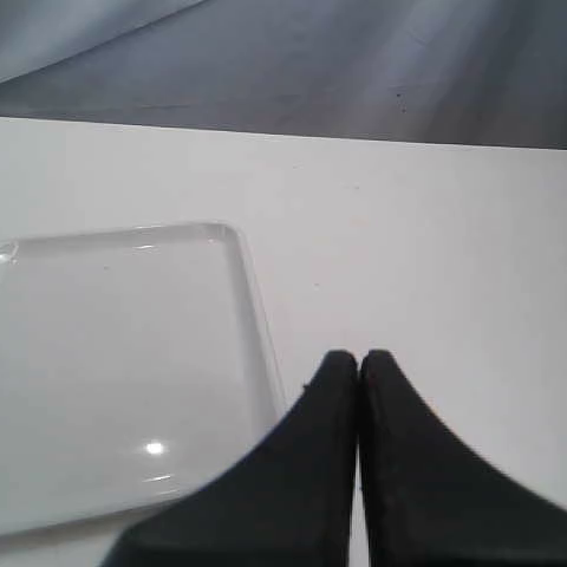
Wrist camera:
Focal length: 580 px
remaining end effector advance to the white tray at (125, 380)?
8.1 in.
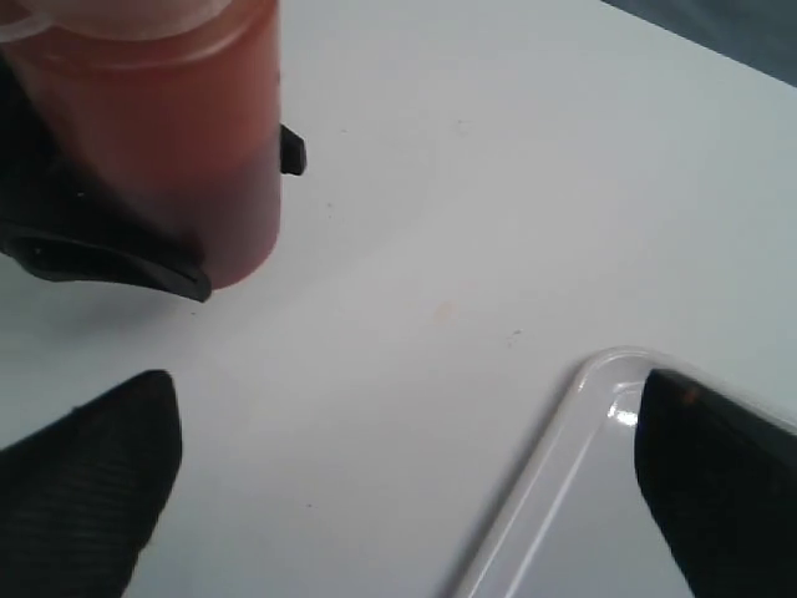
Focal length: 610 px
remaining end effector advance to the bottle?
1.6 in.
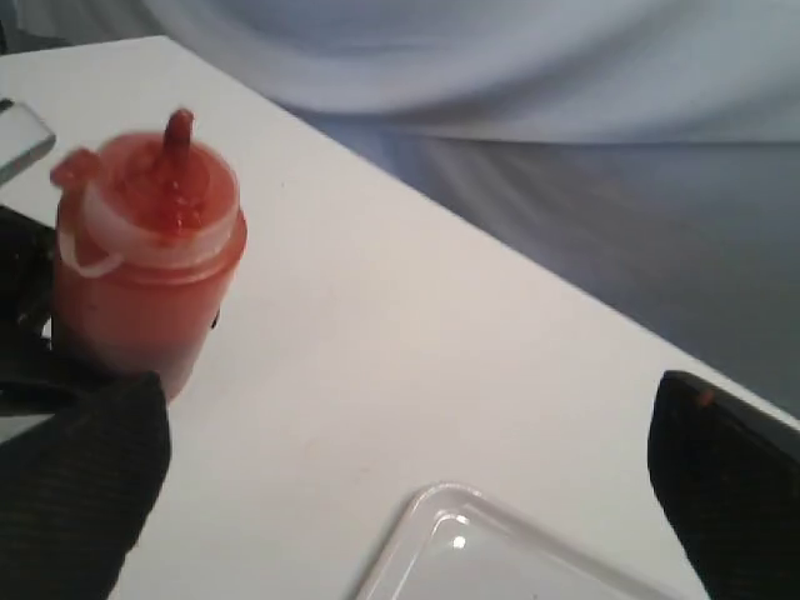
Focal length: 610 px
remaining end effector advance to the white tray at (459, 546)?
8.0 in.
